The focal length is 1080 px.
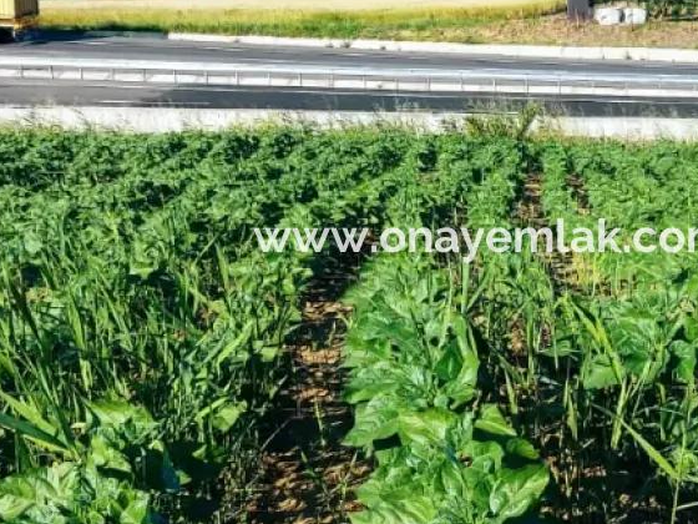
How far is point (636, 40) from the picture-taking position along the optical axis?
39.6 meters

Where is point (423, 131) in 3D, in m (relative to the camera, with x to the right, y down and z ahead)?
(1.55, -2.70, 22.28)

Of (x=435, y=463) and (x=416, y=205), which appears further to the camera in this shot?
(x=416, y=205)

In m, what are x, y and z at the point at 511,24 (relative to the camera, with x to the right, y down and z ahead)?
(6.91, -10.14, 45.19)

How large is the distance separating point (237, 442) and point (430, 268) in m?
2.59

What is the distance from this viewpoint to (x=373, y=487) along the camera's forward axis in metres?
3.40

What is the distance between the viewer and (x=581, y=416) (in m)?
5.13

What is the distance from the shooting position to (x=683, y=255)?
6.72 metres

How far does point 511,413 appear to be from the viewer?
490cm

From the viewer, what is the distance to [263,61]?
3594cm

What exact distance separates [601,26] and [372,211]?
33.9 metres

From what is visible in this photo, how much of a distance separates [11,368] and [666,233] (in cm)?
498

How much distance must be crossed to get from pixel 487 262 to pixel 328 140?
12.3 m

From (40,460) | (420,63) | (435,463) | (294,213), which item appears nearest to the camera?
(435,463)

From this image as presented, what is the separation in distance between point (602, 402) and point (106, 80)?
27.6 meters

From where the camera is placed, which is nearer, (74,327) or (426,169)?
(74,327)

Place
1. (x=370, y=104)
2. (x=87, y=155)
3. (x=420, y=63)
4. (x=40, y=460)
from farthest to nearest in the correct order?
(x=420, y=63), (x=370, y=104), (x=87, y=155), (x=40, y=460)

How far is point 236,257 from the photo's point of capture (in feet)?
27.9

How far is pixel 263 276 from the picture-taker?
693 centimetres

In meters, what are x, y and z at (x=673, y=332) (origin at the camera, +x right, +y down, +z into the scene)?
(1.48, 0.32, 4.78)

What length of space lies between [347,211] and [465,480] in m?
7.53

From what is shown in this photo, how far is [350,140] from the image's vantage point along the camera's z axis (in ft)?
61.8

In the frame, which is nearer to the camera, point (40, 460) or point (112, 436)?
point (112, 436)
